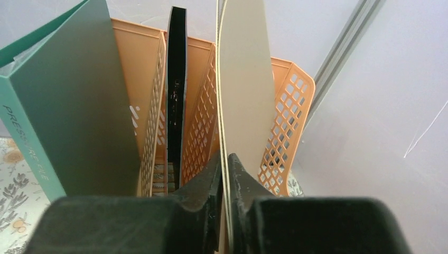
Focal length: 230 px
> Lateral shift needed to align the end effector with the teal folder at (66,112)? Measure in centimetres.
My estimate is 10.6 centimetres to the left.
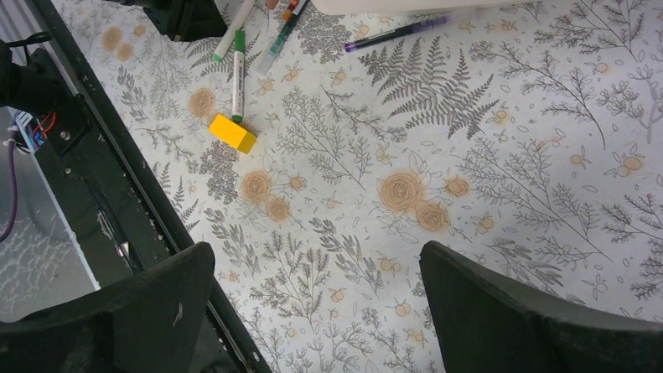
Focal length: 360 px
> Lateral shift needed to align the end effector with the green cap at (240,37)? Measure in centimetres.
My estimate is 10.1 centimetres to the left.
